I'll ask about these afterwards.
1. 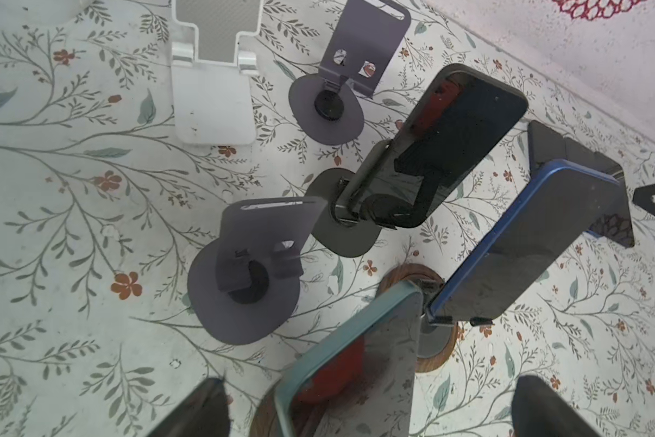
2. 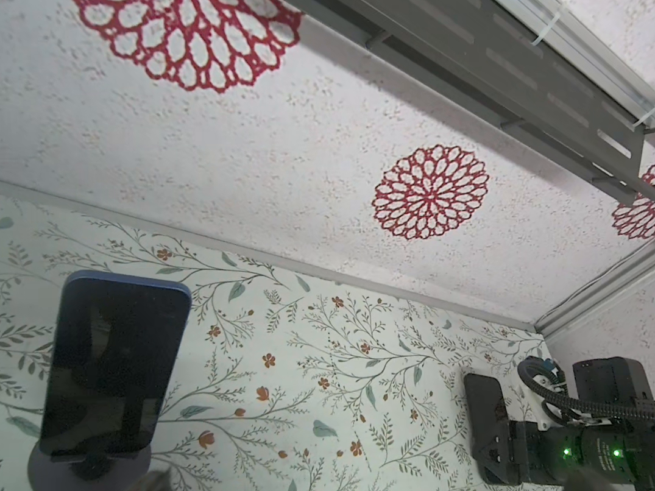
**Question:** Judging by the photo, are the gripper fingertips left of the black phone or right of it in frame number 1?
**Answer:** left

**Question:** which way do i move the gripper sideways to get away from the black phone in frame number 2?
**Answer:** right

